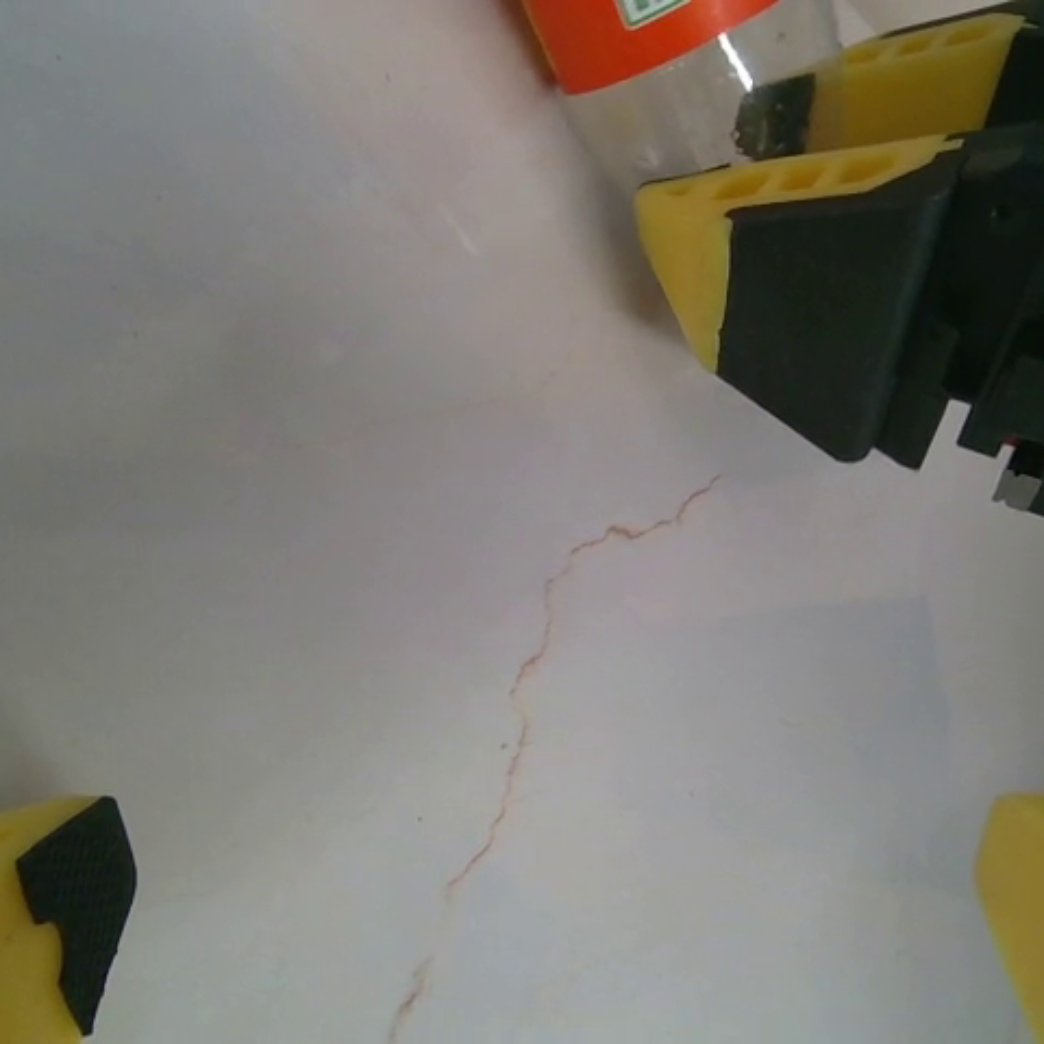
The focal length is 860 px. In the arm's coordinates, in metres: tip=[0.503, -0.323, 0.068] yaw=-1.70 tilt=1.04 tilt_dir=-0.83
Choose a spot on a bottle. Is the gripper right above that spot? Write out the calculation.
Bottle: at (677, 33)
Going straight down, the gripper lands at: (321, 822)
Gap right in the image ≈ 0.042 m
Gap up in the image ≈ 0.143 m
Image right, in the arm's axes = (cos(yaw), sin(yaw)) = (cos(-1.70), sin(-1.70)) = (-0.129, -0.992)
Image up, in the arm's axes = (-sin(yaw), cos(yaw)) = (0.992, -0.129)
Move = gap right · image right + gap up · image up = 0.042 · (-0.129, -0.992) + 0.143 · (0.992, -0.129) = (0.136, -0.060) m
Goal = tip + move = (0.503, -0.323) + (0.136, -0.060) = (0.639, -0.383) m
Length of the move = √(0.136² + (-0.060)²) = 0.149 m
Lined up (within 0.02 m)? 0.149 ≥ 0.02, so no
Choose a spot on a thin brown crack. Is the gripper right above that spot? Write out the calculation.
Thin brown crack: at (525, 677)
Going straight down, the gripper lands at: (321, 822)
Gap right in the image ≈ 0.040 m
Gap up in the image ≈ 0.023 m
Image right, in the arm's axes = (cos(yaw), sin(yaw)) = (cos(-1.70), sin(-1.70)) = (-0.129, -0.992)
Image up, in the arm's axes = (-sin(yaw), cos(yaw)) = (0.992, -0.129)
Move = gap right · image right + gap up · image up = 0.040 · (-0.129, -0.992) + 0.023 · (0.992, -0.129) = (0.018, -0.043) m
Goal = tip + move = (0.503, -0.323) + (0.018, -0.043) = (0.521, -0.366) m
Length of the move = √(0.018² + (-0.043)²) = 0.047 m
Lined up (within 0.02 m)? 0.047 ≥ 0.02, so no
